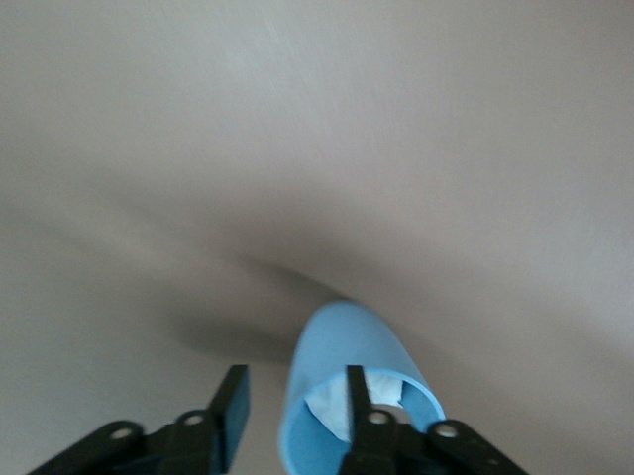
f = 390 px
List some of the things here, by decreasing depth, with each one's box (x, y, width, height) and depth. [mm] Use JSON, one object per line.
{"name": "white tissue paper", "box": [305, 373, 98, 69], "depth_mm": 227}
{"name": "blue plastic cup", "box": [278, 301, 168, 174], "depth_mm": 215}

